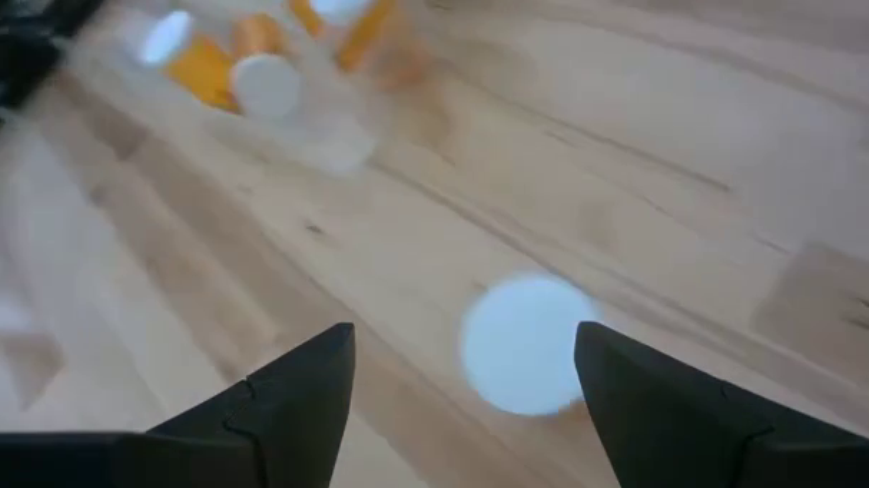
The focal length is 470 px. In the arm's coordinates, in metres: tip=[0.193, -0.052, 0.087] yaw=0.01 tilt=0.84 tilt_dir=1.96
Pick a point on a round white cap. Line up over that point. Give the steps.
Round white cap: pixel (521, 322)
Spot straight below the gripper: (510, 369)
Gap right in the image ~ 0.004 m
Gap up in the image ~ 0.015 m
Image right, in the arm's axes = (cos(yaw), sin(yaw)) = (cos(0.01), sin(0.01)) = (1.000, 0.010)
Image up, in the arm's axes = (-sin(yaw), cos(yaw)) = (-0.010, 1.000)
Move = gap right * image right + gap up * image up = 0.004 * (1.000, 0.010) + 0.015 * (-0.010, 1.000) = (0.004, 0.015) m
Goal = tip + move = (0.193, -0.052) + (0.004, 0.015) = (0.197, -0.037) m
Length of the move = sqrt(0.004**2 + 0.015**2) = 0.016 m
Lined up before the move (within 0.02 m)? 0.016 < 0.02, so yes
